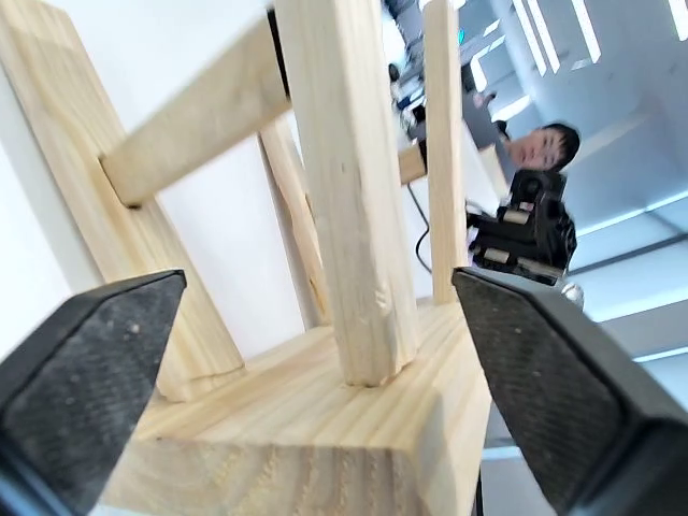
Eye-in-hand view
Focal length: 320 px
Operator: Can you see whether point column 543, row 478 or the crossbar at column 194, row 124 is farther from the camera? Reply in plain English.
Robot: The crossbar at column 194, row 124 is further.
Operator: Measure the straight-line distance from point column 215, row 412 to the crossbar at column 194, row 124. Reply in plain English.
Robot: Roughly 11.8 cm.
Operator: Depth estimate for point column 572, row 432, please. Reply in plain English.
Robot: 6.3 cm, roughly.
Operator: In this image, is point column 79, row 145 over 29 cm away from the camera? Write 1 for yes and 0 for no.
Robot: 0
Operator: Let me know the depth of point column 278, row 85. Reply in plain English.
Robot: Roughly 11.6 cm.
